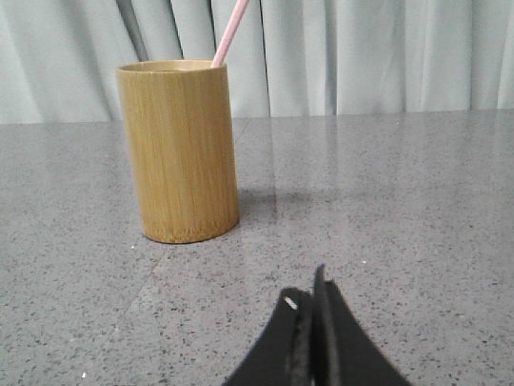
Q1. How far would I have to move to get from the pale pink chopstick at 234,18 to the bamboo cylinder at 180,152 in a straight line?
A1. ~10.4 cm

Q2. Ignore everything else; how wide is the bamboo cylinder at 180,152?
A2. ~7.7 cm

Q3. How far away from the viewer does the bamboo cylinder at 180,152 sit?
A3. ~34.0 cm

